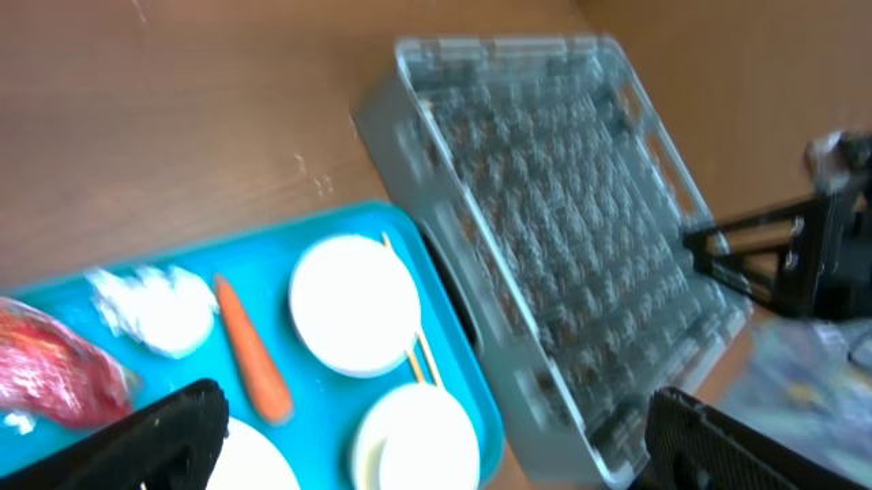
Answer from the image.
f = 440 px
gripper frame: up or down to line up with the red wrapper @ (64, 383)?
down
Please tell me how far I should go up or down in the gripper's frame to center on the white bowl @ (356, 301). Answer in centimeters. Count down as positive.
15
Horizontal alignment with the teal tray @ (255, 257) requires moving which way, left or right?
left
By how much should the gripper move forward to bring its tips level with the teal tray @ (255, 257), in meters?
0.29
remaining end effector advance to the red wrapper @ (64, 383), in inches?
6
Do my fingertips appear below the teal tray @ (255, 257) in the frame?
yes
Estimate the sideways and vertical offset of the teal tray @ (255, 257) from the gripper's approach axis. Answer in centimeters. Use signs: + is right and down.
[-17, 11]
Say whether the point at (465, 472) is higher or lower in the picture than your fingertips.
lower
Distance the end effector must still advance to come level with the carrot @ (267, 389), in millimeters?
192
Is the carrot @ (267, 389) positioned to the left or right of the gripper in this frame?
left
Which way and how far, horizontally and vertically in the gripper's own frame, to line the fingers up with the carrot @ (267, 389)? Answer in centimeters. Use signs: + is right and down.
[-13, 18]
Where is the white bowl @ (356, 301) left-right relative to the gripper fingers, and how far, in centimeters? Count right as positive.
-7
